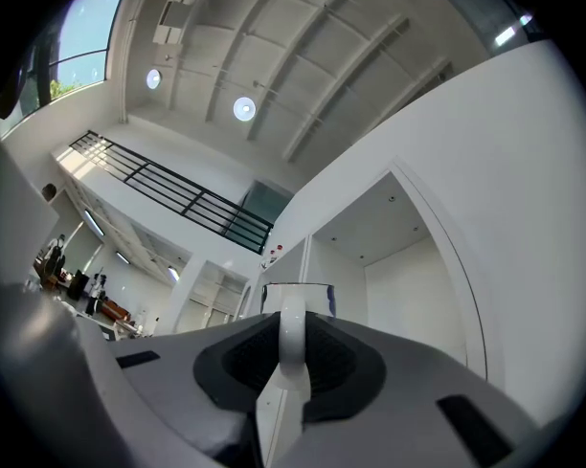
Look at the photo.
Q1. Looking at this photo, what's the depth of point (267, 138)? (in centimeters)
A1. The depth is 416.9 cm.

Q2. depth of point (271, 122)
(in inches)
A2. Roughly 149.9 in.

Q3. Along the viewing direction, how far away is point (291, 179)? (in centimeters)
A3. It's about 434.9 cm away.

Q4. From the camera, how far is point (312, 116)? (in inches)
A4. 138.8 in.

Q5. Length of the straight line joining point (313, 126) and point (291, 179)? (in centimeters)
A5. ~178.0 cm

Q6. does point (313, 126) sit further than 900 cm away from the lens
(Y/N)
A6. N

